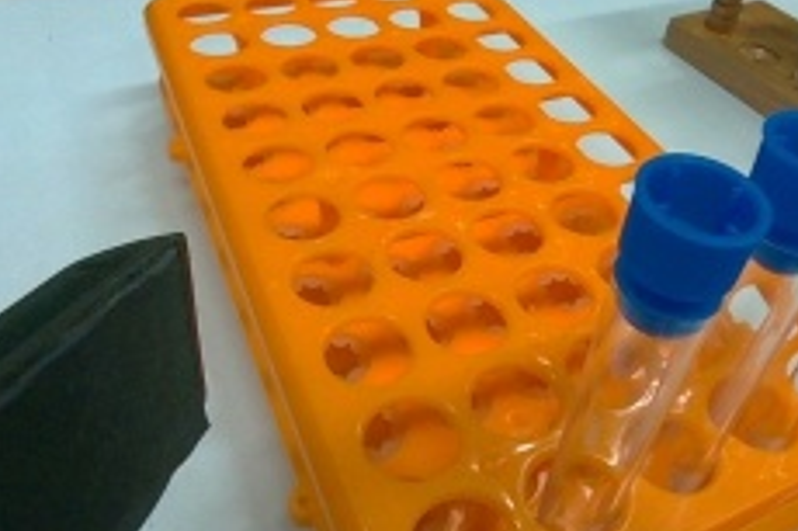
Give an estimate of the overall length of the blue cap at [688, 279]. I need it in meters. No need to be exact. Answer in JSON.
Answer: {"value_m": 0.02}
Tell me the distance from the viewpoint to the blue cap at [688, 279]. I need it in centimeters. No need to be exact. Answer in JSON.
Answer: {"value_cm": 9}
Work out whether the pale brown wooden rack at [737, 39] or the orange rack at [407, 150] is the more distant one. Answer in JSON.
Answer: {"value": "pale brown wooden rack"}
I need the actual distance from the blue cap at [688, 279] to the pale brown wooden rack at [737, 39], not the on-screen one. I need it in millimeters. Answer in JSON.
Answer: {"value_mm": 305}
